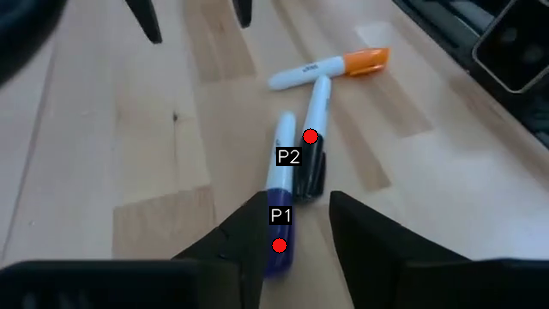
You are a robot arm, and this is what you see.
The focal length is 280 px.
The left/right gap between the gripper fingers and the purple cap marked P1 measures 9 millimeters left.
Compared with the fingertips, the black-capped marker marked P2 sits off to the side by 7 millimeters right.
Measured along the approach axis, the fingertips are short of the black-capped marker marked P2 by 41 millimeters.
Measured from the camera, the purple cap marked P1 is 111 millimeters away.
